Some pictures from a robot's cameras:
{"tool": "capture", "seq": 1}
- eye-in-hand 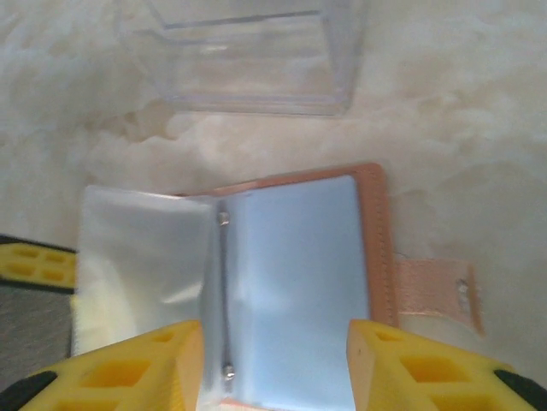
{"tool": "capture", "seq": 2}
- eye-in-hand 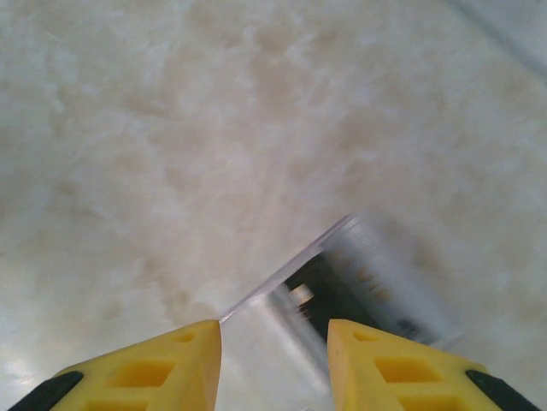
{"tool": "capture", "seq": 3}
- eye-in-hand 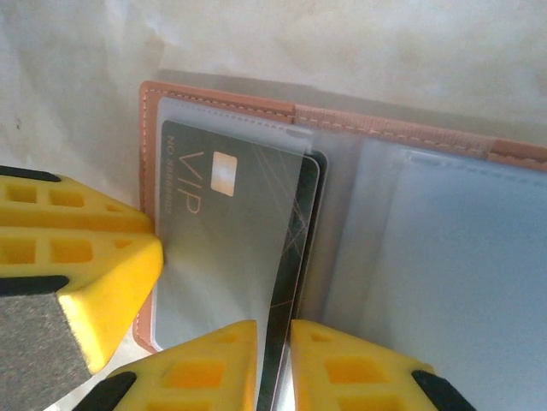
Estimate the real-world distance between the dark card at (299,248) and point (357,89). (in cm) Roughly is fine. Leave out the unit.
4
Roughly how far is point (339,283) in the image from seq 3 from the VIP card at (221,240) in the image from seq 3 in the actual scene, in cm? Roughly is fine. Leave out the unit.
4
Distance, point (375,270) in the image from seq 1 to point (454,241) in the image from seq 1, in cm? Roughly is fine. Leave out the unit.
3
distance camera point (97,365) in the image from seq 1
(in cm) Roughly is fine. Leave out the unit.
7
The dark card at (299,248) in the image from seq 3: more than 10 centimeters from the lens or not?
Nope.
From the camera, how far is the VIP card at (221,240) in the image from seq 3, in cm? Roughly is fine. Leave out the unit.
10
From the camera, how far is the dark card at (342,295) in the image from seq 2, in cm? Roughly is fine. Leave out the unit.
21
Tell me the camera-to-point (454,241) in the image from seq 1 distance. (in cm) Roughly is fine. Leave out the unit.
13
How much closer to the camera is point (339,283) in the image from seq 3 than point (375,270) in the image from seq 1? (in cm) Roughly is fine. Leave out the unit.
6
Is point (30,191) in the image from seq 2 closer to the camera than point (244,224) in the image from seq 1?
Nope.
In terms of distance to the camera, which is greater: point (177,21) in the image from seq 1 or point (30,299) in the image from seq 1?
point (177,21) in the image from seq 1
